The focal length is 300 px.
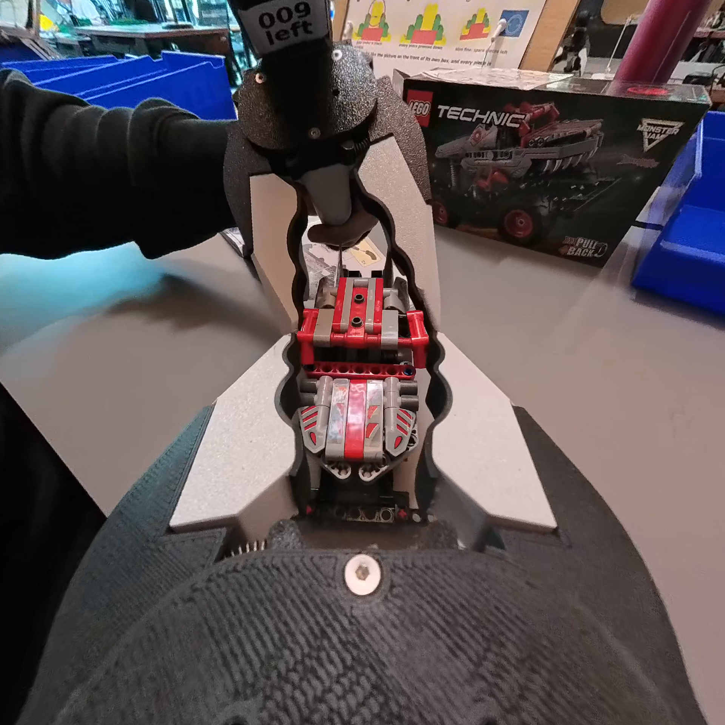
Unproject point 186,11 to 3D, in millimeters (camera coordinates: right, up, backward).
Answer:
(-1779, 3557, -3079)

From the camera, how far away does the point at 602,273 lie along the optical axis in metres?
0.331

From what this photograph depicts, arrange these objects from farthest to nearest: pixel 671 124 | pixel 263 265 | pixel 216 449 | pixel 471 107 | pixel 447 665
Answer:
pixel 471 107 → pixel 671 124 → pixel 263 265 → pixel 216 449 → pixel 447 665

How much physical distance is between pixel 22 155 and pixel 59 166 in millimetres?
26

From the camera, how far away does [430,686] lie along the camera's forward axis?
39 millimetres

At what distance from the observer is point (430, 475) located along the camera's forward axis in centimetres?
7.2

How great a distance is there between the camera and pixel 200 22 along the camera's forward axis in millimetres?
3056

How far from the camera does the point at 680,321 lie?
0.280 m

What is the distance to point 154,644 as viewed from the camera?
0.042 m

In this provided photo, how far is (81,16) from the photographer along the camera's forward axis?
9.867 feet

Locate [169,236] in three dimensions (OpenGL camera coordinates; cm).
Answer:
(-17.5, 11.4, -27.6)

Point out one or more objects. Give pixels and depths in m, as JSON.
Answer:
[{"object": "instruction booklet", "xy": [353, 255], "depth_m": 0.353}, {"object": "black sleeve", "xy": [98, 176], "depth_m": 0.235}]

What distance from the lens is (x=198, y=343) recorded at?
264 millimetres

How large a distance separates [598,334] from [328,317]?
0.256m

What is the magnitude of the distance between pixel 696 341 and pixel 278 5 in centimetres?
37.6

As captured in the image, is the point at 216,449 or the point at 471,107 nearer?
the point at 216,449

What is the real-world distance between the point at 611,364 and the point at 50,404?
0.432 metres

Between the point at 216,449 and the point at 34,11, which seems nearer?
the point at 216,449
